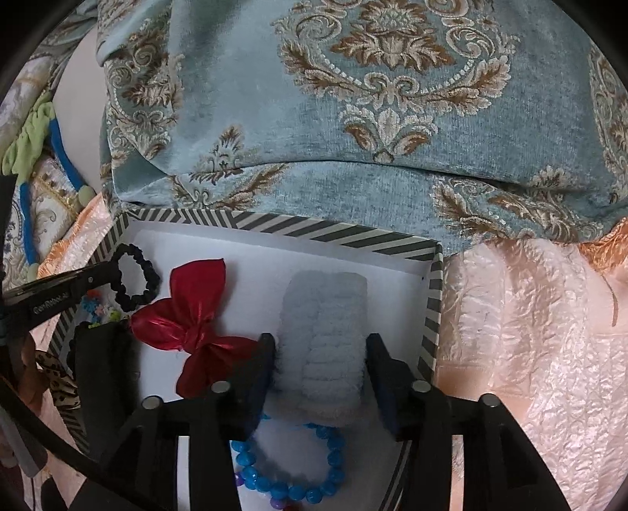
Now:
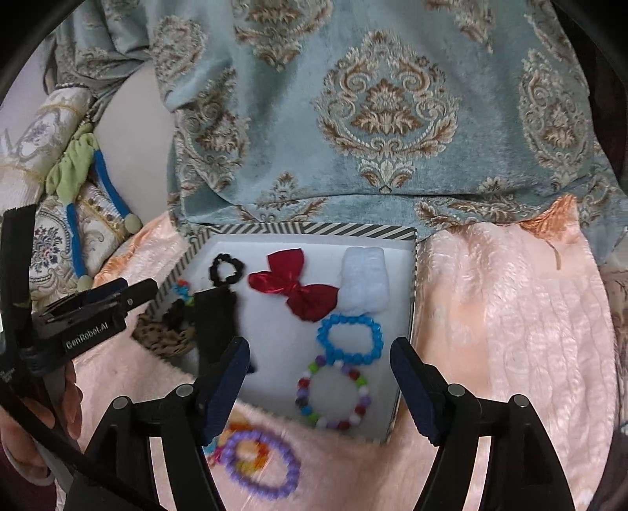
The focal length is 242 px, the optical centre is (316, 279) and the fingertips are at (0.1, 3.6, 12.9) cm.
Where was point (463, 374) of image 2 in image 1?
out of view
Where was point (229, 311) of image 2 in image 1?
[117, 364]
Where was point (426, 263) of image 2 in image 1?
[448, 316]
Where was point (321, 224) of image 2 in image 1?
[262, 215]
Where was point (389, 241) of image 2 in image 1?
[383, 257]
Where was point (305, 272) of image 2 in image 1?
[229, 303]
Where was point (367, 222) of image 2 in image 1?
[346, 213]
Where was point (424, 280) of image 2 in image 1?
[442, 354]
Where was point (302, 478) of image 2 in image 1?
out of view
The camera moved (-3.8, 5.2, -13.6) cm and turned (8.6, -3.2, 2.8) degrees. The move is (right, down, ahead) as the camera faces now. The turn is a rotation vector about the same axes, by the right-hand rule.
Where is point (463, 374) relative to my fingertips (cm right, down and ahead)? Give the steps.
In image 1: out of view, so can't triangulate
Estimated depth ≈ 17.6 cm
Right of the camera ≈ 13.2 cm
Down from the camera ≈ 8.5 cm
Offset = (right, down, depth) - fingertips = (13.2, 8.5, 17.6) - (0.1, 3.6, 12.9) = (13.1, 4.9, 4.7) cm
Between the fingers? no
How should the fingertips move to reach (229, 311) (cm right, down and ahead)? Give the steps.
In image 1: (117, 364)
Lens distortion: too large to triangulate
Estimated depth ≈ 25.2 cm
Right of the camera ≈ -9.6 cm
Down from the camera ≈ 3.5 cm
Offset = (right, down, depth) - fingertips = (-9.6, 3.5, 25.2) - (0.1, 3.6, 12.9) = (-9.7, -0.1, 12.3) cm
Between the fingers? no
